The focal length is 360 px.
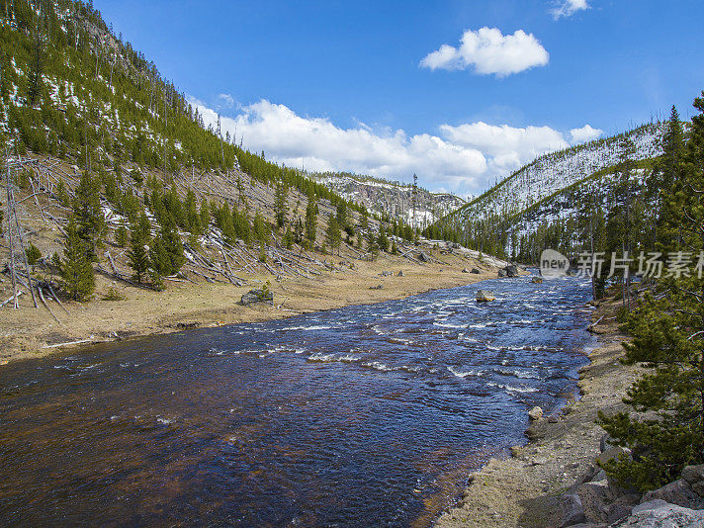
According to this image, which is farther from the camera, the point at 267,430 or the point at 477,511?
the point at 267,430

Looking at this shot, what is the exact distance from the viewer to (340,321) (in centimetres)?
3527

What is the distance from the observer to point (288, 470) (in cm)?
1147

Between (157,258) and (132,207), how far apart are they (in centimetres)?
1785

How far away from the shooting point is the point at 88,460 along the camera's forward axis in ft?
40.0

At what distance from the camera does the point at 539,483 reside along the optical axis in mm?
9849

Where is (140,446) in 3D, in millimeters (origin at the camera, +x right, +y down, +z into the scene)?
(-7436, 6450, 12999)

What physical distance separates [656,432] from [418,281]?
64.2 meters

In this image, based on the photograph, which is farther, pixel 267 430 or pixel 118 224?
pixel 118 224

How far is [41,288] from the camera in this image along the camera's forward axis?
1247 inches

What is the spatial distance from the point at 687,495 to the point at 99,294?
1662 inches

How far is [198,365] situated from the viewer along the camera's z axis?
72.4 feet

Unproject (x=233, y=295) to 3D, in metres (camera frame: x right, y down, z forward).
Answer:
(-13.98, 3.72, 43.37)

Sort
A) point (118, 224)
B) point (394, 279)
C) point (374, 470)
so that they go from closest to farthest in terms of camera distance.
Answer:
point (374, 470)
point (118, 224)
point (394, 279)

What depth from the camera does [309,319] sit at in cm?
3647

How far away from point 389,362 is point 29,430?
55.1 ft

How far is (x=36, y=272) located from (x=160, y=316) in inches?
483

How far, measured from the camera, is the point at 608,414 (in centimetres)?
1290

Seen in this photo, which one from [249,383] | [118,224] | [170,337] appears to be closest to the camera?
[249,383]

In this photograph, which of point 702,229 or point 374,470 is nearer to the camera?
point 702,229

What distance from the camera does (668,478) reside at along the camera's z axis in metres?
7.13

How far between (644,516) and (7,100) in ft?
347

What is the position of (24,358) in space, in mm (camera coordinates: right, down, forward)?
(-20559, 5946, 23382)
